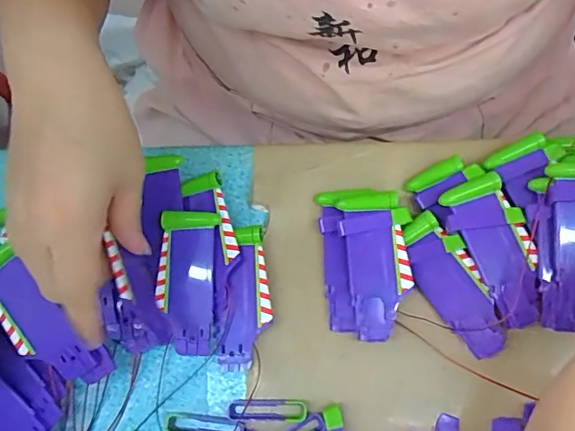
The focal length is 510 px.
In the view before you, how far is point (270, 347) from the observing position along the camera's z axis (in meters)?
0.32

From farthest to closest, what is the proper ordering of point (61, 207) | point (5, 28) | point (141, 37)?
point (141, 37)
point (5, 28)
point (61, 207)

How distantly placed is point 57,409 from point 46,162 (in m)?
0.16

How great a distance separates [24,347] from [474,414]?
0.27 metres

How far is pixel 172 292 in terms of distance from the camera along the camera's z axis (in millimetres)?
323

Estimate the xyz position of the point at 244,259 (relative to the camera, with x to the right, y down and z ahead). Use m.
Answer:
(-0.028, 0.029, 0.327)

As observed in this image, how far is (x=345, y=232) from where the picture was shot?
1.072 feet

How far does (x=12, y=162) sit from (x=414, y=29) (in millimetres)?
218

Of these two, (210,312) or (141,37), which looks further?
(141,37)

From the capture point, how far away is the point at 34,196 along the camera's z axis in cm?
24.1

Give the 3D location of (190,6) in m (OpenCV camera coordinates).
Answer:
(-0.074, -0.159, 0.390)

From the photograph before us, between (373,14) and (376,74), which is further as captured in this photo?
(376,74)

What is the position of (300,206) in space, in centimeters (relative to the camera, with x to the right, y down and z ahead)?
(0.8, -0.6, 34.3)

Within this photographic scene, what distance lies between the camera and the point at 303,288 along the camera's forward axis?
328 millimetres

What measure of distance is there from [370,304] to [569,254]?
118mm

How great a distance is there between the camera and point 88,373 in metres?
0.30

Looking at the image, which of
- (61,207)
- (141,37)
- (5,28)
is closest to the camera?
(61,207)

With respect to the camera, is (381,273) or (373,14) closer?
(373,14)

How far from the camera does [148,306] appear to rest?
318 mm

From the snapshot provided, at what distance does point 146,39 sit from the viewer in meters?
0.51

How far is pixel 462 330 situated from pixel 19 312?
0.876 feet

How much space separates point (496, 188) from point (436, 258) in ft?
0.19

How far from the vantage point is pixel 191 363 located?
32.1cm
